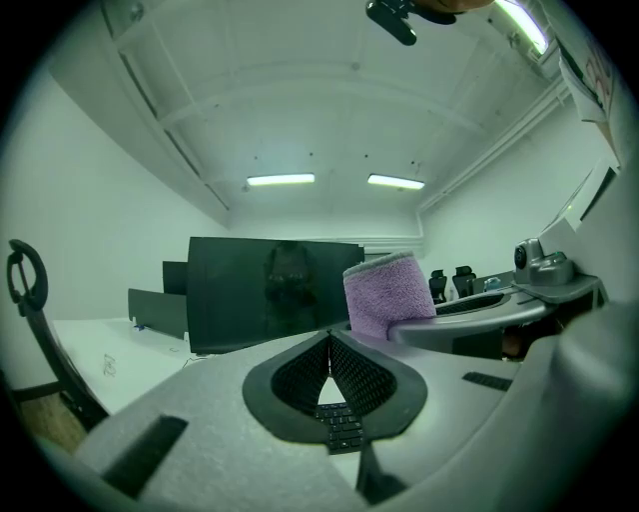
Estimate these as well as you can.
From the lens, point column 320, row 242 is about 53.0 centimetres away.
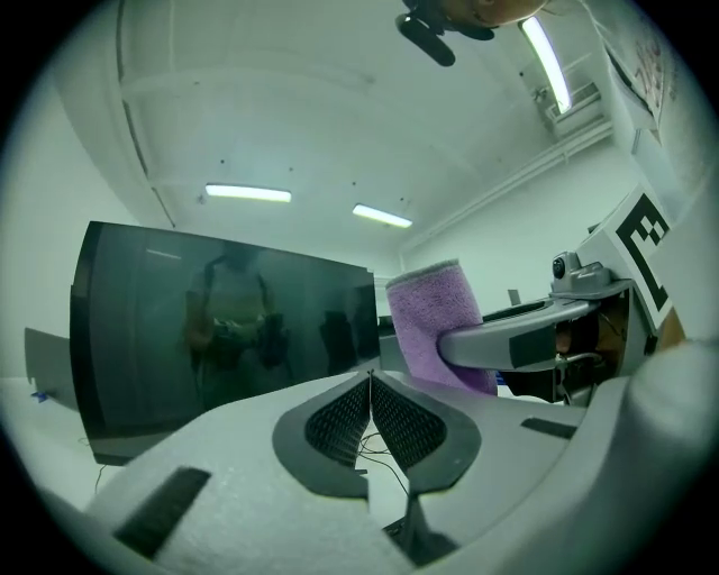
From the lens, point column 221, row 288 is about 22.2 centimetres away.
